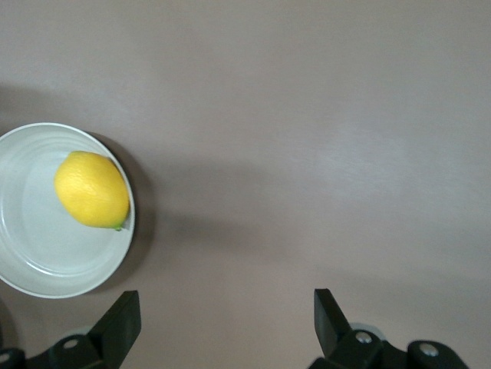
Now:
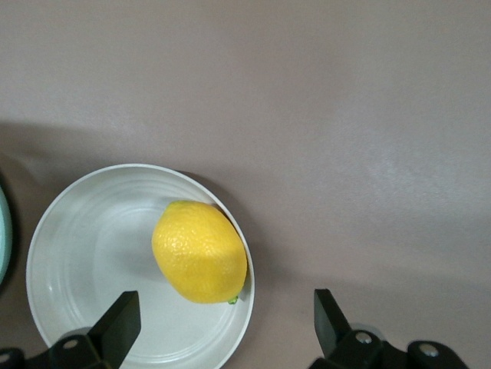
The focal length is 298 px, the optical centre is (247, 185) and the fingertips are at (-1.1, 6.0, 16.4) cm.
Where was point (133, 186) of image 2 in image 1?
[54, 141]
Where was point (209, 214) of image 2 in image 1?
[95, 160]
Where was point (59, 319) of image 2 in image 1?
out of view
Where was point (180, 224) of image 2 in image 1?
[72, 166]
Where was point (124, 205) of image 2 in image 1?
[47, 156]
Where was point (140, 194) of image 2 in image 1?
[59, 148]
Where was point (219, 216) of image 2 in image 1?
[104, 163]
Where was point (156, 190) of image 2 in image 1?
[72, 145]
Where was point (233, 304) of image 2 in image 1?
[118, 231]
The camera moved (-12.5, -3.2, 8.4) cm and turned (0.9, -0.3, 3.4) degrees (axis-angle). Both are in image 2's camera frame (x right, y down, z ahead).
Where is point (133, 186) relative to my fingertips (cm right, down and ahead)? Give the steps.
Match in image 1: (54, 141)
Lens distortion: small
Corrected for the turn = (54, 141) rotated by (-0.9, 0.3, -3.4) degrees = (54, 157)
Disparity in x = 54 - 133 = -79 px
Pixels from centre = 54 - 247 = -193 px
Depth = (focal length * move right - pixels from centre * move ahead) / disparity = (298 * (-12.5) - (-193) * 8.4) / (-79) = (-3725 - (-1621.2)) / (-79) = -2103.8 / (-79) = 26.6 cm
Right of the camera = (x - centre x) * depth / focal length = (133 - 247) * 26.6 / 298 = -10.2 cm
Down from the camera = (y - centre y) * depth / focal length = (186 - 185) * 26.6 / 298 = 0.1 cm
Offset = (right, down, depth) - fingertips = (-10.2, 0.1, 26.6) - (-1.1, 6.0, 16.4) = (-9.1, -5.9, 10.2) cm
Between the fingers? no
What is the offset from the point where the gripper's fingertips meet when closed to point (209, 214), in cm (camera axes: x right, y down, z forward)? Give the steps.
Match in image 1: (95, 160)
Lens distortion: small
Corrected for the turn = (95, 160) rotated by (-0.9, 0.3, -3.4) degrees = (96, 174)
Disparity in x = 96 - 209 = -113 px
Pixels from centre = 96 - 247 = -151 px
Depth = (focal length * move right - pixels from centre * move ahead) / disparity = (298 * (-12.5) - (-151) * 8.4) / (-113) = (-3725 - (-1268.4)) / (-113) = -2456.6 / (-113) = 21.7 cm
Right of the camera = (x - centre x) * depth / focal length = (209 - 247) * 21.7 / 298 = -2.8 cm
Down from the camera = (y - centre y) * depth / focal length = (214 - 185) * 21.7 / 298 = 2.1 cm
Offset = (right, down, depth) - fingertips = (-2.8, 2.1, 21.7) - (-1.1, 6.0, 16.4) = (-1.7, -3.9, 5.3) cm
Between the fingers? no
